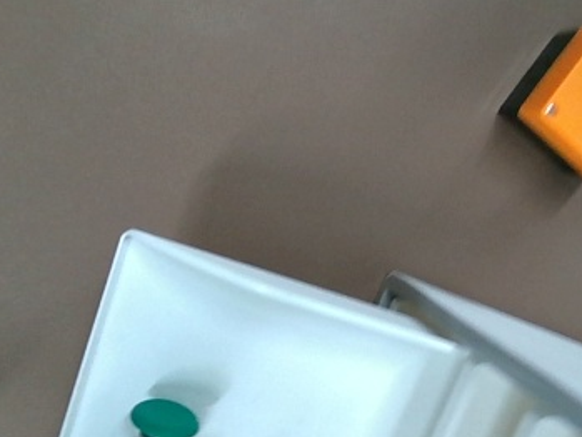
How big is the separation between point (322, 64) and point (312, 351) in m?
0.190

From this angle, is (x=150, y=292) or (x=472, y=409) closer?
(x=472, y=409)

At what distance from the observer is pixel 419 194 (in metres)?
0.466

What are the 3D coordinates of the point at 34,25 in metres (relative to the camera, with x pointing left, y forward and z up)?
(0.153, 0.417, 0.114)

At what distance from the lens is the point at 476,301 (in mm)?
485

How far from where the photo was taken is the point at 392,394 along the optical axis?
0.399m

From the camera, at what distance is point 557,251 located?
0.487m

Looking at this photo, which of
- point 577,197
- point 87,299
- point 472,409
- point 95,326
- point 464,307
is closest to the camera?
point 472,409

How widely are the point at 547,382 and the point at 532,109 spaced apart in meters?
0.212

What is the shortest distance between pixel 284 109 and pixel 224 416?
20.4 cm

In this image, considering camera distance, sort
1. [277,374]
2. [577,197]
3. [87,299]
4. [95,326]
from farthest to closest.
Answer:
[577,197], [87,299], [277,374], [95,326]

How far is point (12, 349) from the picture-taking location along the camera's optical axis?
1.471 feet

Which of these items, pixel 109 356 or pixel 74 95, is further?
pixel 74 95

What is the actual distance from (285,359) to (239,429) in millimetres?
53

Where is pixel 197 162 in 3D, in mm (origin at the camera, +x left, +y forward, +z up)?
(61, 443, 36)

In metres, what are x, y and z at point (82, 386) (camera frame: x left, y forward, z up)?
(0.118, 0.369, -0.096)

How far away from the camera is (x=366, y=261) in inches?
18.48

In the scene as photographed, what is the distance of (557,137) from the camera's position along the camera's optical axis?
0.411 m

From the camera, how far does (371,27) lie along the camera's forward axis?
44.2 centimetres

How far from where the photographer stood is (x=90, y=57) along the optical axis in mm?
424

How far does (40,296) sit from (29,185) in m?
0.074

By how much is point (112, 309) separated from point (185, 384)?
62 mm
